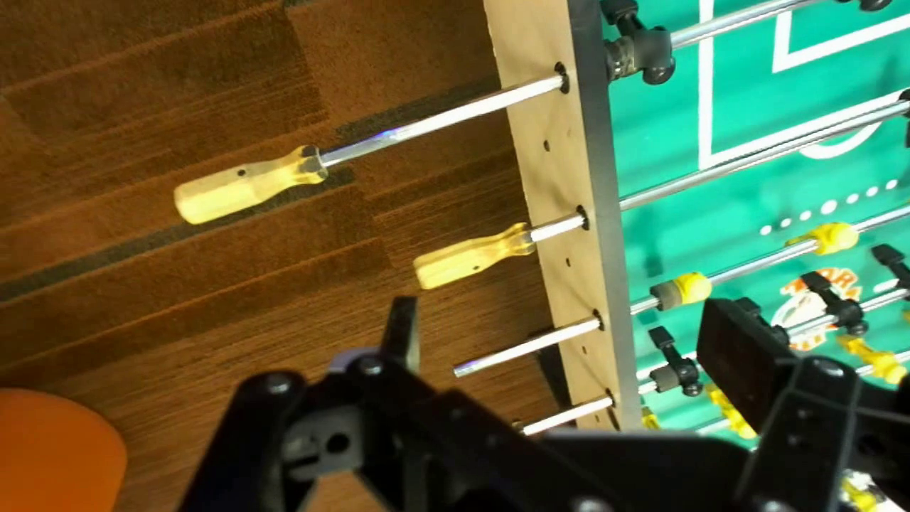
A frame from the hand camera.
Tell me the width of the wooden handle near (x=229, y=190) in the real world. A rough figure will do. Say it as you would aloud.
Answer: Thirty-four millimetres
